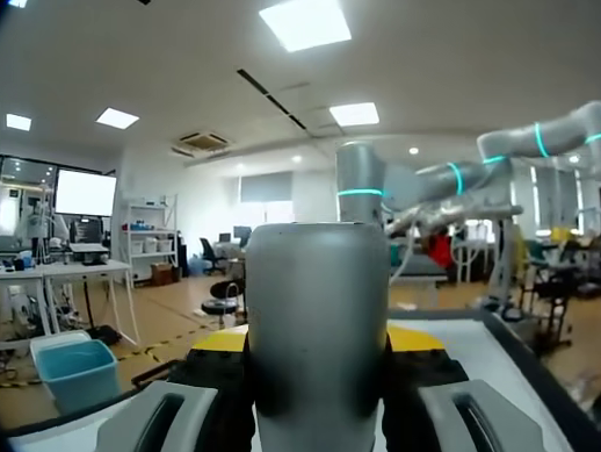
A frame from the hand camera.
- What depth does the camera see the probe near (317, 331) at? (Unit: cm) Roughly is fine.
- Approx. 7 centimeters
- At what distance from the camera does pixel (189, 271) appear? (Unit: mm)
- Approx. 5001 millimeters
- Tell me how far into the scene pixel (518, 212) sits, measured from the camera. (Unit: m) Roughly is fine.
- Approx. 1.41 meters
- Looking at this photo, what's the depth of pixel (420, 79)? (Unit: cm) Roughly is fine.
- Approx. 212 centimeters
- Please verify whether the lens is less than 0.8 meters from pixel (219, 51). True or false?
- False
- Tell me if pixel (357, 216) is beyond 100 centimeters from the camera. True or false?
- False
